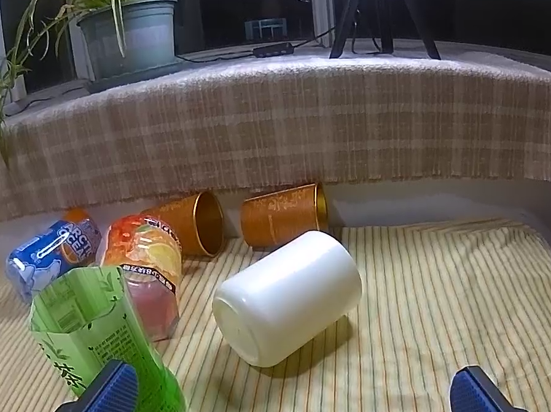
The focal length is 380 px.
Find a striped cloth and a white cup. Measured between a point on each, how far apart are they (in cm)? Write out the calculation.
Striped cloth: pixel (286, 121), depth ≈ 37.2 cm
White cup: pixel (289, 296), depth ≈ 25.2 cm
Difference across the image ≈ 16.4 cm
Depth difference = 37.2 - 25.2 = 12.0 cm
Total distance = sqrt(difference across the image^2 + depth difference^2) = sqrt(16.4^2 + 12.0^2) = 20.3 cm
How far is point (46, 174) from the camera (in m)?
0.400
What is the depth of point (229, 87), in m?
0.353
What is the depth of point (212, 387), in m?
0.262
